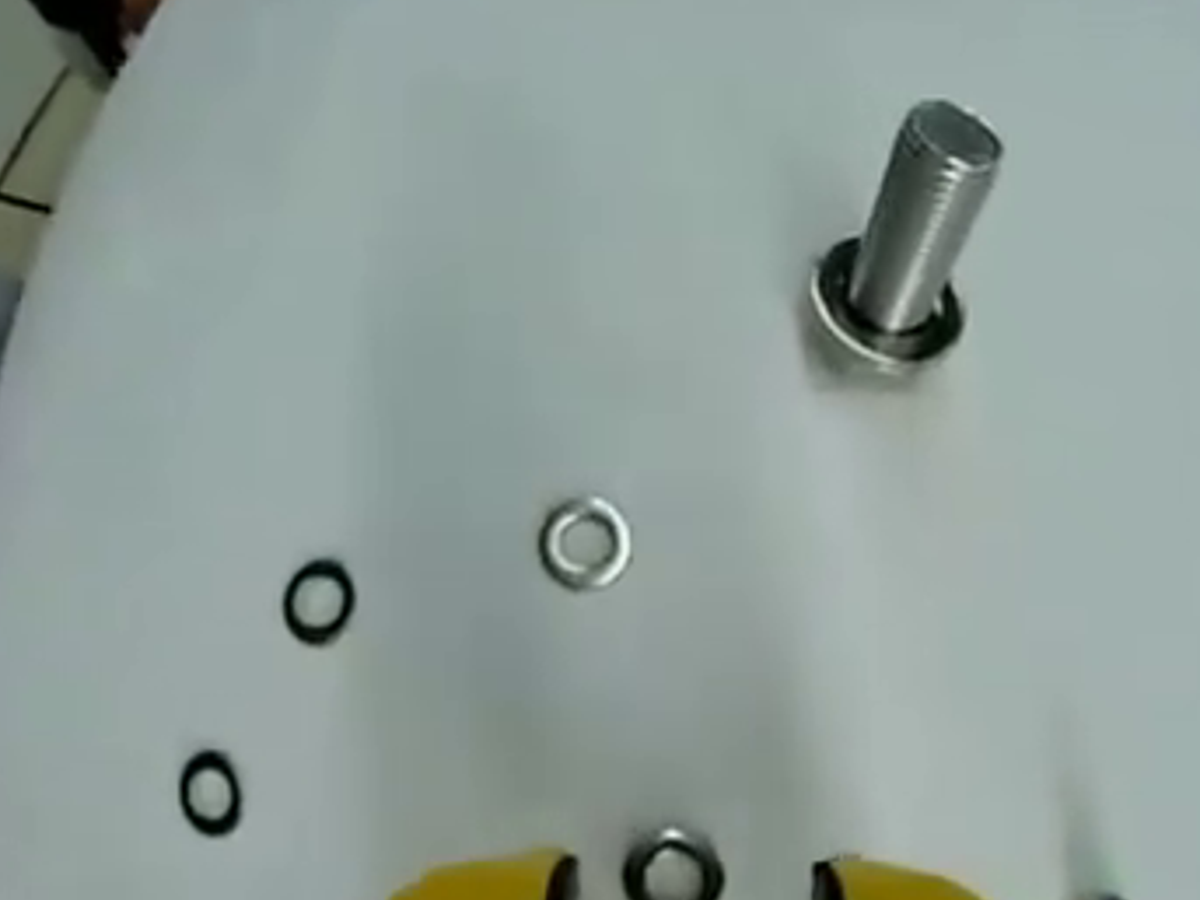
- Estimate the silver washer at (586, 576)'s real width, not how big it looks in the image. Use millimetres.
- Around 18 millimetres
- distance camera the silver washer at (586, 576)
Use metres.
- Around 0.152 metres
